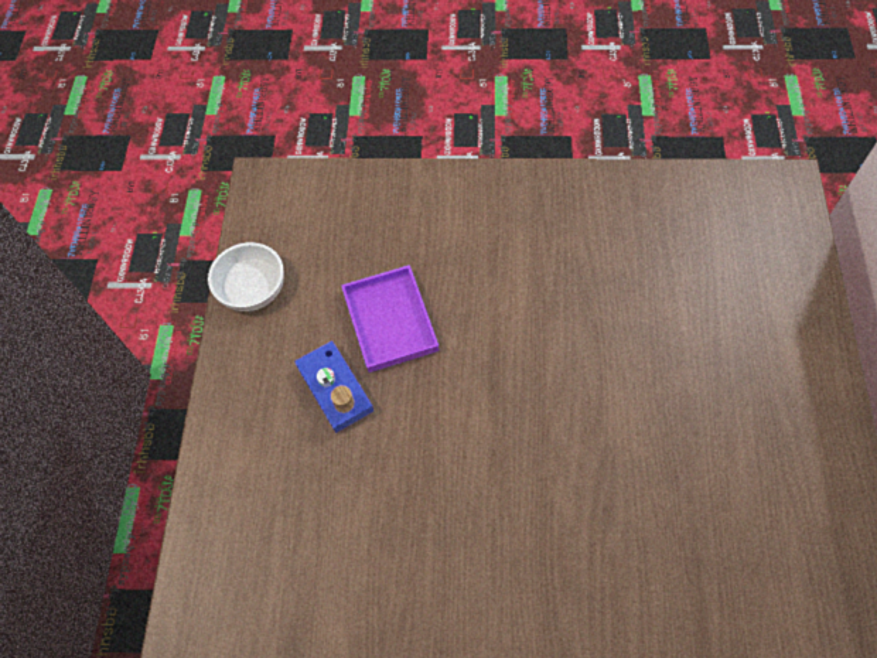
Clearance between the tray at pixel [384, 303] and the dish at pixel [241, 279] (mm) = 59 millimeters
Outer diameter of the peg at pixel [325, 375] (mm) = 16 millimeters
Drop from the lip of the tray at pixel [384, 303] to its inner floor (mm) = 10 millimeters
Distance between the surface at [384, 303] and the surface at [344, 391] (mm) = 116 millimeters
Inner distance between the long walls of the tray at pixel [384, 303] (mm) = 66 millimeters
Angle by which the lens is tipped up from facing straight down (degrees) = 28 degrees
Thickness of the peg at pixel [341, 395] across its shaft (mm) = 19 millimeters
